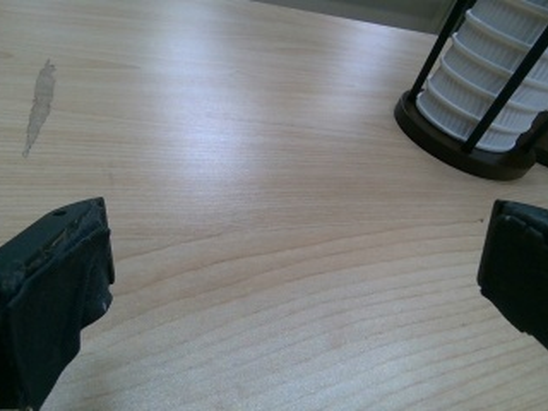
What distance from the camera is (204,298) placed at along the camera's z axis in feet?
0.44

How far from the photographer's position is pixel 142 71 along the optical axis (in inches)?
9.50

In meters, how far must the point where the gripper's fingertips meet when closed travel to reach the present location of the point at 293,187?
0.09

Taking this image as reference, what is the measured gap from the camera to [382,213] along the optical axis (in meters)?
0.20

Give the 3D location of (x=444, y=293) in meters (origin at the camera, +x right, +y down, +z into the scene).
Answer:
(0.077, 0.040, 0.171)

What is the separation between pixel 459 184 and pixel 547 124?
0.09m

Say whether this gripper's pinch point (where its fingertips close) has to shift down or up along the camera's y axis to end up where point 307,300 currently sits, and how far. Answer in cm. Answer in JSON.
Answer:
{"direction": "down", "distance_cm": 3.5}

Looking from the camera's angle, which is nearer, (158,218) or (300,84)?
(158,218)

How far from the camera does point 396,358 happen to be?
0.14 m

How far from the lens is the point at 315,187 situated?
202mm

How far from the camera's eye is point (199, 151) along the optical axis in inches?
7.72

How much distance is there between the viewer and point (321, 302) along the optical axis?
149 mm

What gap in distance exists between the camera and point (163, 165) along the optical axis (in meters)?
0.18

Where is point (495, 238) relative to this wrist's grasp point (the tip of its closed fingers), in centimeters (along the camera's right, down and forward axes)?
(4.5, 0.5, -2.7)

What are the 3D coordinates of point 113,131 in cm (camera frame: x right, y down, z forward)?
(-8.3, -3.9, 18.9)

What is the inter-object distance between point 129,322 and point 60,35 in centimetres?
22.4

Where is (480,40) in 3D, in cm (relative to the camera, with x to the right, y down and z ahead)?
(13.0, -10.5, 24.0)

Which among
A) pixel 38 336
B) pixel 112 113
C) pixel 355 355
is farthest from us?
pixel 112 113

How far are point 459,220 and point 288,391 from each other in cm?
15.1

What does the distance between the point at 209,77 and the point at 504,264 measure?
8.88 inches

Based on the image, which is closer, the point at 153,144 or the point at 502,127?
the point at 153,144

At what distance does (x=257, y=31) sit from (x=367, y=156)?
0.633ft

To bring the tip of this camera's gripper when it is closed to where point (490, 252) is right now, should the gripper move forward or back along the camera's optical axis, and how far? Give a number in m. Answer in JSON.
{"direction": "back", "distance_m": 0.024}

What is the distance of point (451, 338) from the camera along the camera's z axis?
0.505 feet

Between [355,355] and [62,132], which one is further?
[62,132]

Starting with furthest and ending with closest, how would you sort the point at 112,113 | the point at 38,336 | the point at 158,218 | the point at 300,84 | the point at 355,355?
the point at 300,84
the point at 112,113
the point at 158,218
the point at 355,355
the point at 38,336
